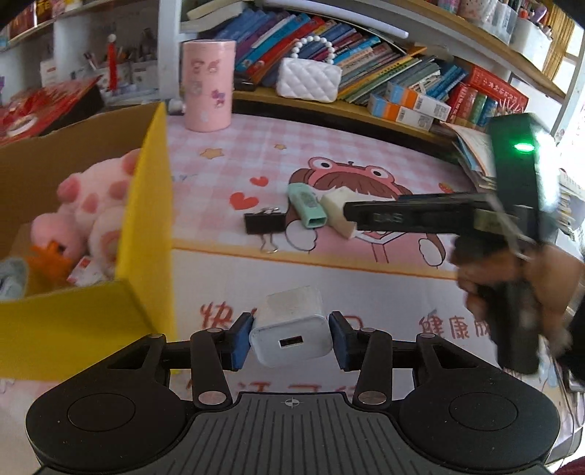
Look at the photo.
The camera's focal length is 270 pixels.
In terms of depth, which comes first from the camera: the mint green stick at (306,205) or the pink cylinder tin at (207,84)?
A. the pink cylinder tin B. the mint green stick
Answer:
B.
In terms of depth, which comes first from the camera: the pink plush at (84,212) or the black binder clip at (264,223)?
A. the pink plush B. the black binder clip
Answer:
A.
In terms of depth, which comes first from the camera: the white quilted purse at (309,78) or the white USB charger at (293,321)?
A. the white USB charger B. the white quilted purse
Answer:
A.
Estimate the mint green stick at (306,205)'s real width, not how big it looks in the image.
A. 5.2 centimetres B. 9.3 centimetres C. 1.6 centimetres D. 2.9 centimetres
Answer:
D.
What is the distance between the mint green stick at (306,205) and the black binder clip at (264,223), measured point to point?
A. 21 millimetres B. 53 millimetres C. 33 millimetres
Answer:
B.
